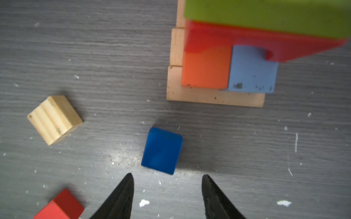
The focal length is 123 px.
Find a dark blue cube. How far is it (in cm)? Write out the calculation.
Location: (161, 150)
Edge pixels: (145, 145), (178, 155)
Size in pixels = √((178 − 145)² + (155 − 145)²) = 34 px
Physical size ≈ 2.8 cm
Depth = focal length × physical size ÷ size in pixels = 123 × 2.8 ÷ 34 = 10.1 cm
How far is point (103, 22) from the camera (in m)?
0.103
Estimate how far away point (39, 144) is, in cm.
12.4
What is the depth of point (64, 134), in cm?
11.0
